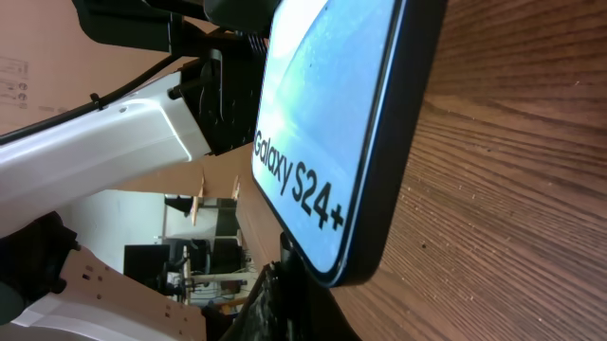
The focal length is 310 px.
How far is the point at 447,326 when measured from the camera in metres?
0.227

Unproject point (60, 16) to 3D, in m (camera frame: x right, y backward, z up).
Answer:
(-0.557, -0.706, 0.354)

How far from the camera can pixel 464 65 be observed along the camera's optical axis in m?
0.234

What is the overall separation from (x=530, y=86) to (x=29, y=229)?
403 millimetres

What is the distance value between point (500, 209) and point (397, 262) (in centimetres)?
10.9

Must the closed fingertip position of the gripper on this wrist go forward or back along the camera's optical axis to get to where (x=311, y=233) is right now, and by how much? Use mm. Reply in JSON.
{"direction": "back", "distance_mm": 33}

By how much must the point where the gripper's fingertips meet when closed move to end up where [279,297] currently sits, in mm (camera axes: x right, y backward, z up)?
(-5, 23, 5)

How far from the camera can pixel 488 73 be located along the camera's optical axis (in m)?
0.214

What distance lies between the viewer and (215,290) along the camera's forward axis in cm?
360.6

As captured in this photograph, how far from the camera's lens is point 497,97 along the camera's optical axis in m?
0.207

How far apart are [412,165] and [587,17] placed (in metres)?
0.146

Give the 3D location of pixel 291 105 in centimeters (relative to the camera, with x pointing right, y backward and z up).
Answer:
(-0.2, -8.1, 1.7)

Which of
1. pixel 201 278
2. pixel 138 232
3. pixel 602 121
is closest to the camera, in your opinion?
pixel 602 121

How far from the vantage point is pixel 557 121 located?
6.82 inches

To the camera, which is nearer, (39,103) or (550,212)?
(550,212)

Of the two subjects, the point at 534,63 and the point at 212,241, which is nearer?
the point at 534,63

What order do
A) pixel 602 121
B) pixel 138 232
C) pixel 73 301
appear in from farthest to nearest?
pixel 138 232
pixel 73 301
pixel 602 121

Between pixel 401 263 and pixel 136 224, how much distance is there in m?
4.289

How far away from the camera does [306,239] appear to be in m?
0.063

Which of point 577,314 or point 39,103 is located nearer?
point 577,314

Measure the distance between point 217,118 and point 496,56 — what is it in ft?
0.651

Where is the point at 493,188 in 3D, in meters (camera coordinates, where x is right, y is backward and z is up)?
(0.129, -0.204, -0.013)

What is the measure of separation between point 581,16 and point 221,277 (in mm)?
3970

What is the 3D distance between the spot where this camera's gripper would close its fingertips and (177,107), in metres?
0.160

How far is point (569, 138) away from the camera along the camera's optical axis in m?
0.167

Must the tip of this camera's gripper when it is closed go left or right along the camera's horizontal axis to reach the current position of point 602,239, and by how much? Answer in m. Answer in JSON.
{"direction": "right", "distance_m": 0.149}

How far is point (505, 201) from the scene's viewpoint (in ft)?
0.641
